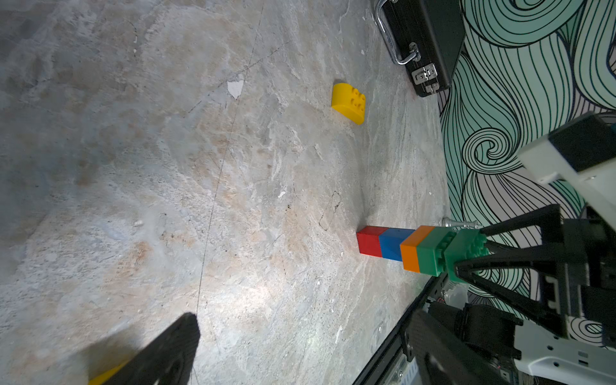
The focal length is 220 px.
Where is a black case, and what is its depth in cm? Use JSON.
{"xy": [426, 23], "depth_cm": 38.3}
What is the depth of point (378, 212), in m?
0.379
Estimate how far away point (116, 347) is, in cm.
15.6
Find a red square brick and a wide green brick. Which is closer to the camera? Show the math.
Red square brick: at (369, 243), depth ≈ 32.2 cm
Wide green brick: at (431, 258), depth ≈ 24.1 cm
Compare the depths: 24.1 < 32.2
Answer: wide green brick
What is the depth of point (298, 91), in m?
0.270
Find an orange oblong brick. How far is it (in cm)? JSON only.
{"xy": [409, 245], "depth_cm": 25.8}
